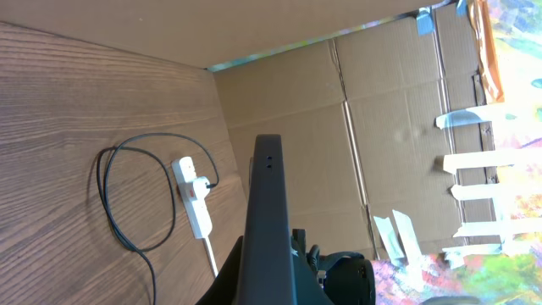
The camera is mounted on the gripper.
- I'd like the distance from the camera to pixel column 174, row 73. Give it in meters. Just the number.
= 0.756
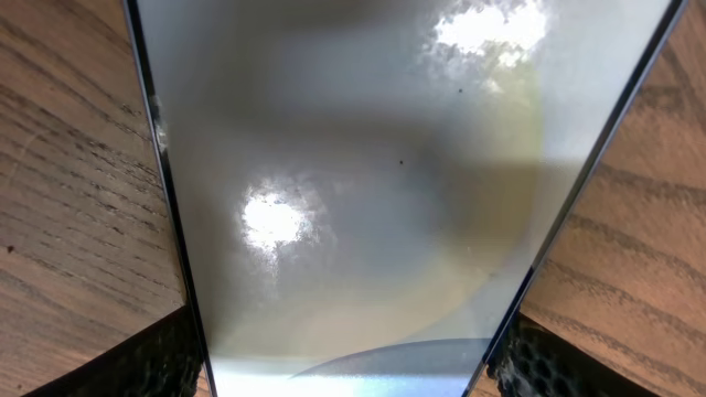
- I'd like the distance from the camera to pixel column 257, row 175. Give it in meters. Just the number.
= 0.074
